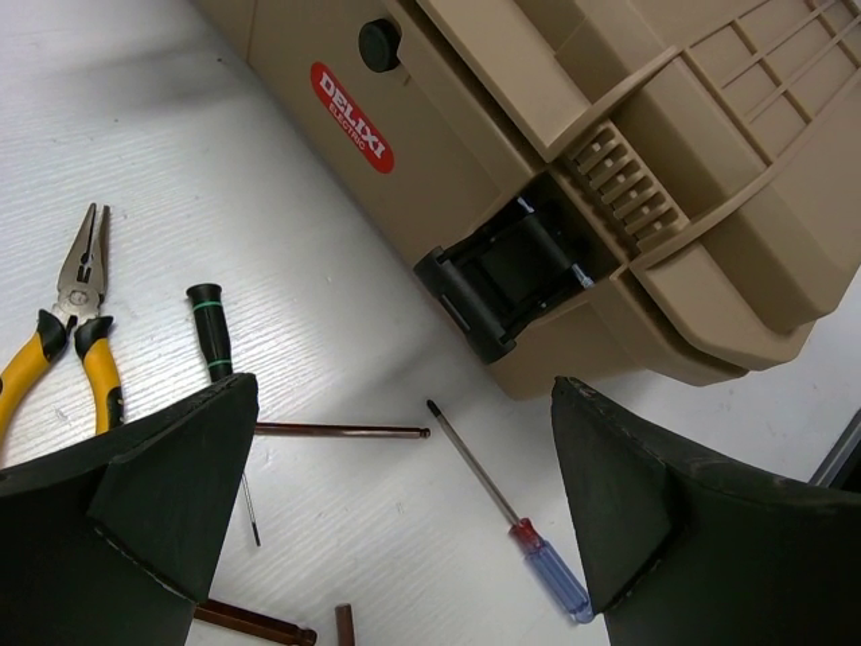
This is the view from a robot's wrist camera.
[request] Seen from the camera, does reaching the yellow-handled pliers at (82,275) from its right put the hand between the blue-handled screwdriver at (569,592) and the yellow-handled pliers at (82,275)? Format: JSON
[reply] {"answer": "yes"}
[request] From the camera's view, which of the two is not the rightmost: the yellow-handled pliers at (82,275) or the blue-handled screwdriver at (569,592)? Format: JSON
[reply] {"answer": "the yellow-handled pliers"}
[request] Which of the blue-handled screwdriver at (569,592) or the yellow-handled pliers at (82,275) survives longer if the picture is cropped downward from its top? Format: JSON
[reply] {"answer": "the blue-handled screwdriver"}
